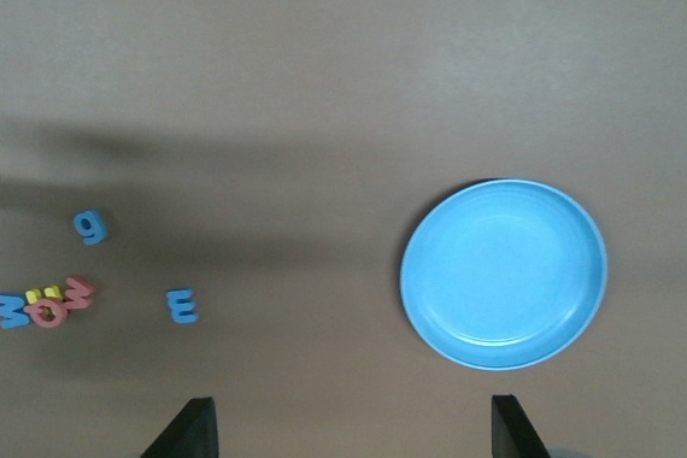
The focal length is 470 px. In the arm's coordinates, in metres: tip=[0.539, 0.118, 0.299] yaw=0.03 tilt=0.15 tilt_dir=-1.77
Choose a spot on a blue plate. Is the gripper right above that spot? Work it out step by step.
Blue plate: pixel (505, 276)
Spot straight below the gripper: (382, 213)
Gap right in the image ≈ 0.122 m
Gap up in the image ≈ -0.066 m
Image right, in the arm's axes = (cos(yaw), sin(yaw)) = (cos(0.03), sin(0.03)) = (1.000, 0.030)
Image up, in the arm's axes = (-sin(yaw), cos(yaw)) = (-0.030, 1.000)
Move = gap right × image right + gap up × image up = 0.122 × (1.000, 0.030) + (-0.066) × (-0.030, 1.000) = (0.124, -0.062) m
Target = tip + move = (0.539, 0.118) + (0.124, -0.062) = (0.663, 0.056) m
Distance to move = √(0.124² + (-0.062)²) = 0.139 m
Lined up (within 0.02 m)? 0.139 ≥ 0.02, so no
